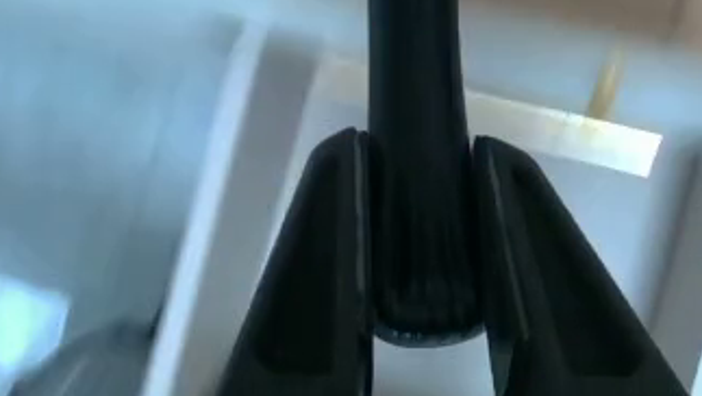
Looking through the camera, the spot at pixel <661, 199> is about 538 mm away.
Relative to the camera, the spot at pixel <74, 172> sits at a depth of 1067 mm.
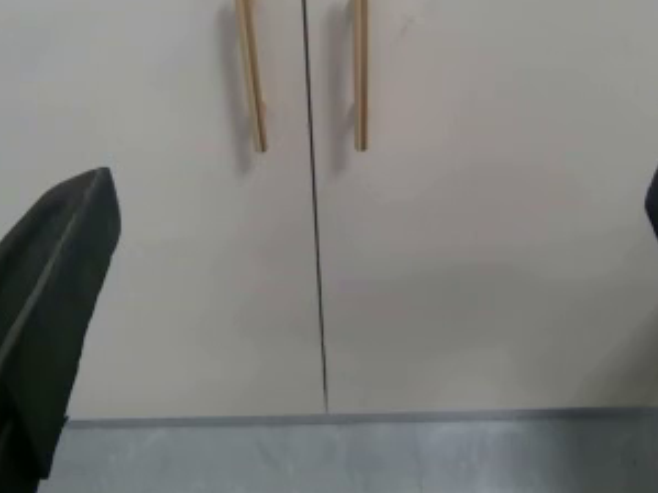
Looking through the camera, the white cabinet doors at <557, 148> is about 588 mm away.
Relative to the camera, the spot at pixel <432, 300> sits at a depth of 730 mm.
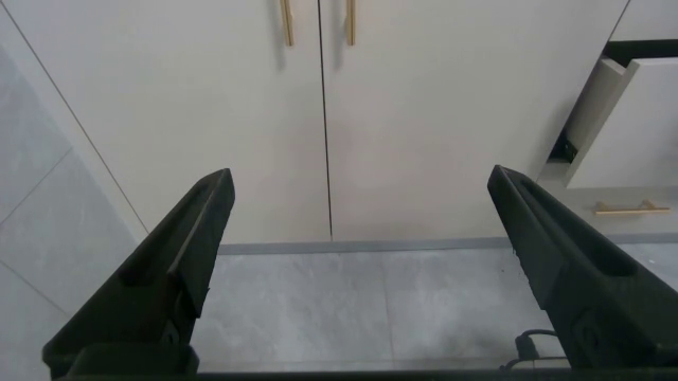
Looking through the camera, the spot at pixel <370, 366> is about 687 mm away.
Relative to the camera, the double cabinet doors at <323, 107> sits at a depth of 522 mm.
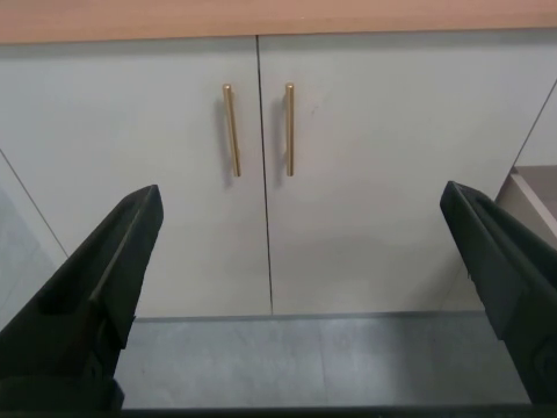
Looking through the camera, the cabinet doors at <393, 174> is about 594 mm away.
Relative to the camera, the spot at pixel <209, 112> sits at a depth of 505 mm.
